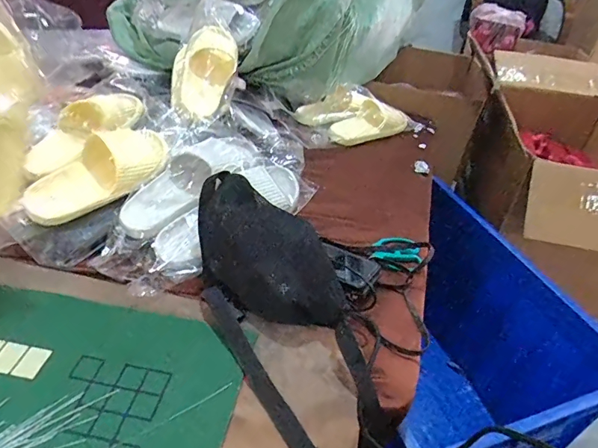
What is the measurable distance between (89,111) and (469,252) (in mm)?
833

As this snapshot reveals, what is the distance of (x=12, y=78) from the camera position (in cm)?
48.8

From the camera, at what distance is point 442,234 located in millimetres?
1004

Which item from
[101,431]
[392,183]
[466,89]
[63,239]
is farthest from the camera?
[466,89]

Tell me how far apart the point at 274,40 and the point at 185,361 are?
78.3 cm

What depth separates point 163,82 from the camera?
3.461 ft

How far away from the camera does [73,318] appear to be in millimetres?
560

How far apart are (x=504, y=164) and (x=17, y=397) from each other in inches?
45.60

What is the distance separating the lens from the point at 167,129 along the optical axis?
820 mm

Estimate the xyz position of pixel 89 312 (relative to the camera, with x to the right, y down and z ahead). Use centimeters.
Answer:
(-27.9, 11.8, 56.9)

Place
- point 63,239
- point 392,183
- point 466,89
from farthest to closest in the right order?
point 466,89, point 392,183, point 63,239

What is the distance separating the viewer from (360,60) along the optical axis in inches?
44.99

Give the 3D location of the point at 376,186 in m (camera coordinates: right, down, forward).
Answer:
(0.175, -0.086, 0.967)

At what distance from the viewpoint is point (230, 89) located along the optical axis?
880 mm

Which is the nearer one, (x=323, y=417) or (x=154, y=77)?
(x=323, y=417)

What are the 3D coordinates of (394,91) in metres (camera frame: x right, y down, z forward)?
(0.297, -0.413, 1.331)

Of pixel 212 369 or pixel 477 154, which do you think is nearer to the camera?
pixel 212 369

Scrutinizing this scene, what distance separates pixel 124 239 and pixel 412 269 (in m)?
0.462

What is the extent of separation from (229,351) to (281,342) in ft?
0.224

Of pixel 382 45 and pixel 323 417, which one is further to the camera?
pixel 382 45

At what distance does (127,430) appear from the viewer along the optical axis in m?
0.457

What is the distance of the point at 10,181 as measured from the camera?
1.752 feet

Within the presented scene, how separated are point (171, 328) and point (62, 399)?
0.140 m
